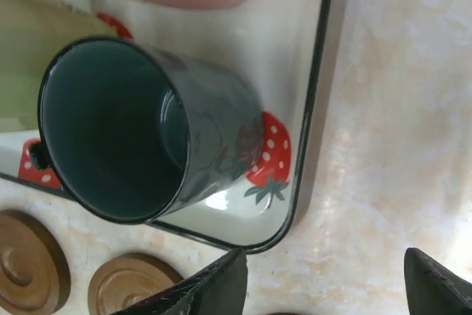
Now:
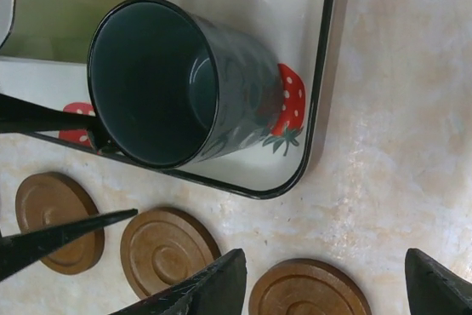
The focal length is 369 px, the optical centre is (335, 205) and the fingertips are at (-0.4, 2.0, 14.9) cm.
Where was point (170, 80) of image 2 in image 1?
[135, 128]
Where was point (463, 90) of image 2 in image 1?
[461, 149]
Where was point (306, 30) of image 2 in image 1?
[293, 75]
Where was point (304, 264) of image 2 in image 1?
out of view
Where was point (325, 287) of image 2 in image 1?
out of view
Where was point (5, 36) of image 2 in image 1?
out of view
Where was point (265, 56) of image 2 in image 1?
[244, 98]
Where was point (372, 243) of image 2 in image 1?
[362, 301]
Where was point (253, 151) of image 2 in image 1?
[233, 201]
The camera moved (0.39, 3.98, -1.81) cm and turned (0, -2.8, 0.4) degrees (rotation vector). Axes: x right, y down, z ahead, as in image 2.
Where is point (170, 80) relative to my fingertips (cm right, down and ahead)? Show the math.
In image 1: (135, 128)
Lens distortion: small
Without the rotation = (135, 128) rotated by (0, 2.8, -0.4) degrees = (157, 131)
Disparity in y = 131 - 80 = 51 px
Pixels from centre = 131 - 205 = -74 px
Depth = (focal length × move down - pixels from centre × move ahead) / disparity = (369 × 3.98 - (-74) × (-1.81)) / 51 = (1468.62 - 133.94) / 51 = 1334.68 / 51 = 26.2 cm
Right of the camera = (x - centre x) × depth / focal length = (170 - 335) × 26.2 / 369 = -11.7 cm
Down from the camera = (y - centre y) × depth / focal length = (80 - 205) × 26.2 / 369 = -8.9 cm
Offset = (right, down, depth) - fingertips = (-11.7, -8.9, 26.2) - (-0.4, 2.0, 14.9) = (-11.3, -10.9, 11.3) cm
Between the fingers? no
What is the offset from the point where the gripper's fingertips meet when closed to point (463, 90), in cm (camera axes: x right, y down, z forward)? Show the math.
In image 1: (461, 149)
Lens distortion: small
Without the rotation = (461, 149) rotated by (0, 2.8, -0.4) degrees = (481, 147)
Disparity in y = 147 - 90 = 57 px
Pixels from centre = 147 - 205 = -58 px
Depth = (focal length × move down - pixels from centre × move ahead) / disparity = (369 × 3.98 - (-58) × (-1.81)) / 57 = (1468.62 - 104.98) / 57 = 1363.64 / 57 = 23.9 cm
Right of the camera = (x - centre x) × depth / focal length = (463 - 335) × 23.9 / 369 = 8.3 cm
Down from the camera = (y - centre y) × depth / focal length = (90 - 205) × 23.9 / 369 = -7.4 cm
Offset = (right, down, depth) - fingertips = (8.3, -7.4, 23.9) - (-0.4, 2.0, 14.9) = (8.7, -9.4, 9.0) cm
Between the fingers? no
